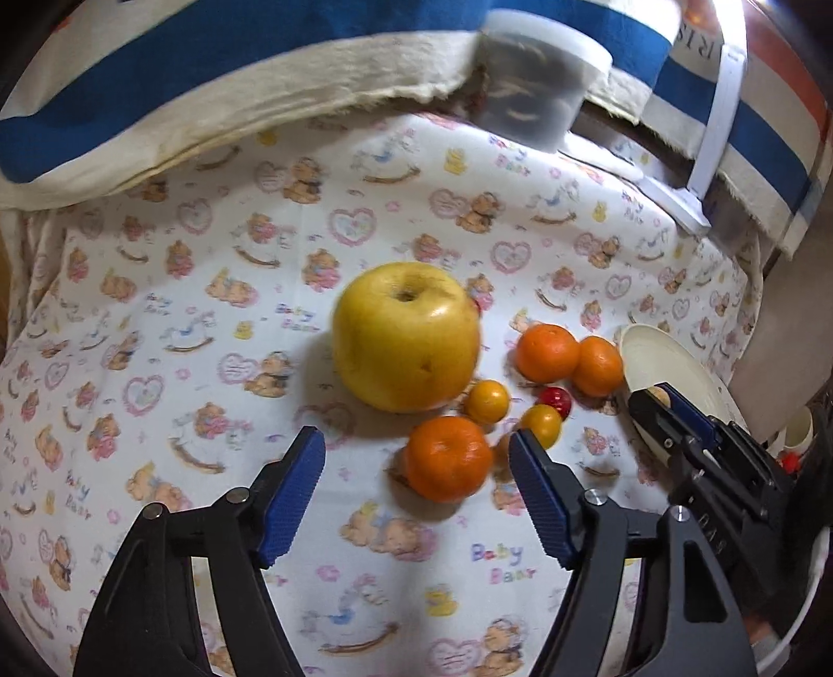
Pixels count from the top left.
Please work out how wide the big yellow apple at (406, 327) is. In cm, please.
Width-wise, the big yellow apple at (406, 327) comes in at 7.7cm.
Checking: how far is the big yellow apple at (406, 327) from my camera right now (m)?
The big yellow apple at (406, 327) has a depth from the camera of 0.148m.
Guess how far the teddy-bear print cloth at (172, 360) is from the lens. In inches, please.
The teddy-bear print cloth at (172, 360) is at a depth of 7.0in.
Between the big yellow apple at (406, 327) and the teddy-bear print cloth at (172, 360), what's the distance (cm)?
As the crow flies, the big yellow apple at (406, 327) to the teddy-bear print cloth at (172, 360) is 17.1cm.
